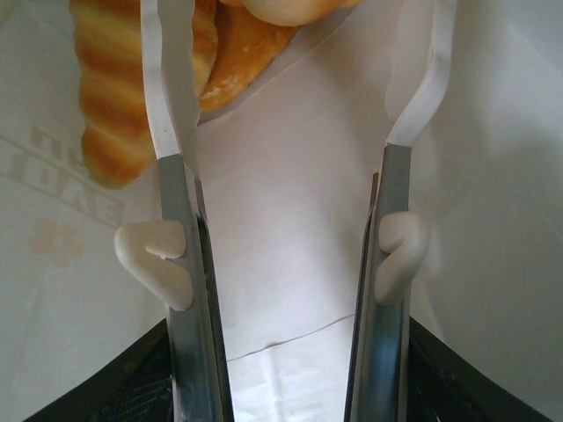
lens-to-point (x=312, y=149) distance ... 21.1 centimetres
farther from viewpoint point (x=298, y=110) vs point (x=208, y=176) ... Point (x=208, y=176)
straight-line distance point (x=115, y=163) to point (x=324, y=262) ... 13.9 centimetres
